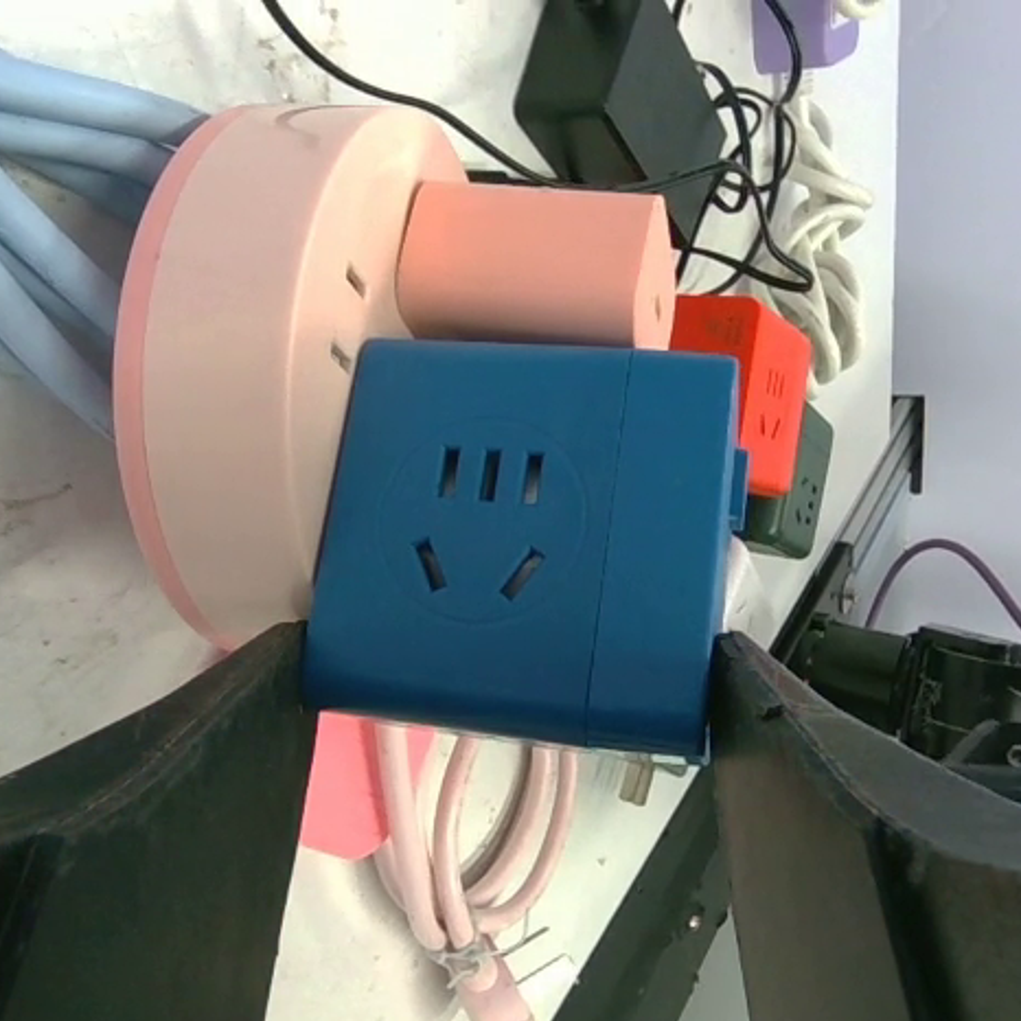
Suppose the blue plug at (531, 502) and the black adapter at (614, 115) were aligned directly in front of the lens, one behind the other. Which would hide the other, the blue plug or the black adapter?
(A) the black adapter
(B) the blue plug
B
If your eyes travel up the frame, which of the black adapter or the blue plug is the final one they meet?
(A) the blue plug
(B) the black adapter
B
